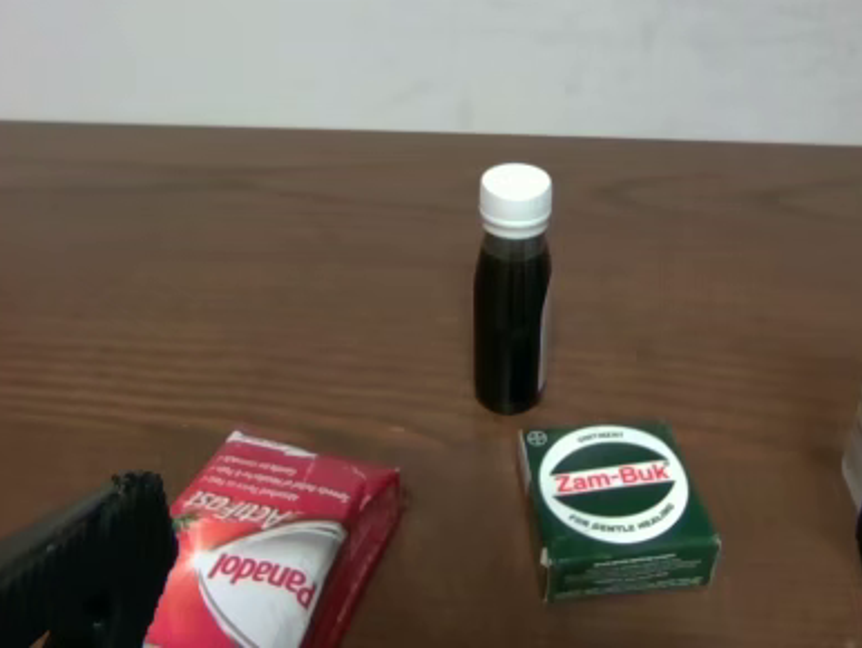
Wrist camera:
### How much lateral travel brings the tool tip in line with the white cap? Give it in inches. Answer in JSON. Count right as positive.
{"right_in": 0.3}

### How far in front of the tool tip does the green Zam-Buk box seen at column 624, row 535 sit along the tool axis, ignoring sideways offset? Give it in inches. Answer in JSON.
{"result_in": 4.6}

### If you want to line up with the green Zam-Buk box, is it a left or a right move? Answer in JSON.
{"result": "right"}

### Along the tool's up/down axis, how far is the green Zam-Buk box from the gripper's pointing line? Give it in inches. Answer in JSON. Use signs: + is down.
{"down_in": 5.2}

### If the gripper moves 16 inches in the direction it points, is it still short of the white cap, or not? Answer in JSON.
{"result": false}

